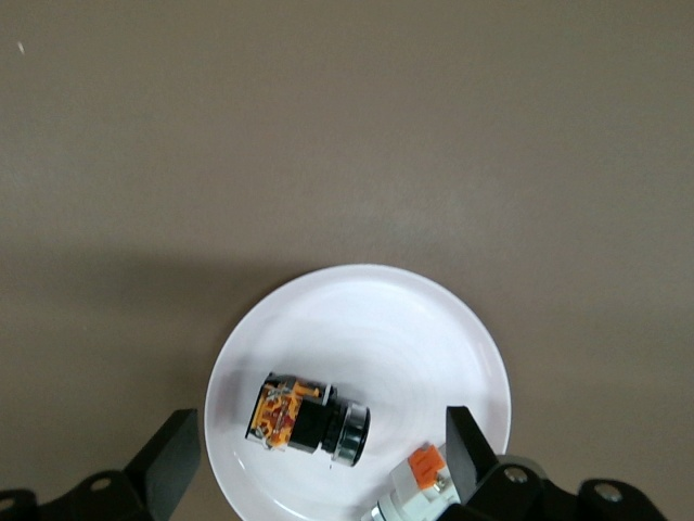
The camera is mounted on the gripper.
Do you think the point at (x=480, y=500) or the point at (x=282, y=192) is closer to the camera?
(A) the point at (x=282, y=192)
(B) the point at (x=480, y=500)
B
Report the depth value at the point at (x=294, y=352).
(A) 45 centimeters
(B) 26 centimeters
B
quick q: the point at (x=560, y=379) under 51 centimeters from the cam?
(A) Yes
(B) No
A
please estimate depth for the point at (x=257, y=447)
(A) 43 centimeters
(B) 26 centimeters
B
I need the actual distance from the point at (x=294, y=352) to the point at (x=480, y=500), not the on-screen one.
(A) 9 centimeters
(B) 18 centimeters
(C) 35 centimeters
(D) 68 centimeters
B
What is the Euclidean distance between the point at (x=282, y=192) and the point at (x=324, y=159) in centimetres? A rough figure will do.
3 centimeters.
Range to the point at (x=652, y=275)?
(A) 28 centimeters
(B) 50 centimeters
A
